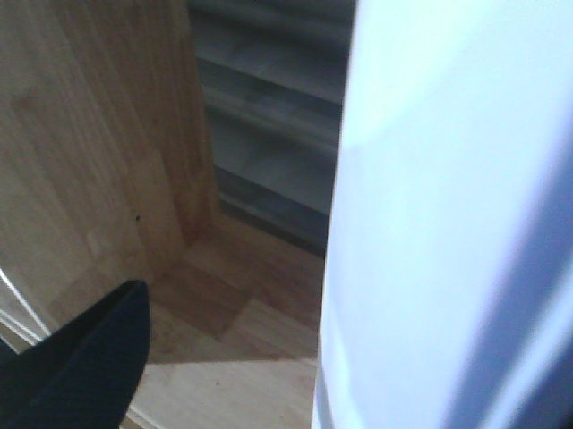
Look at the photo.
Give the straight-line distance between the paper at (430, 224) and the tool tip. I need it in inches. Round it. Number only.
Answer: 2
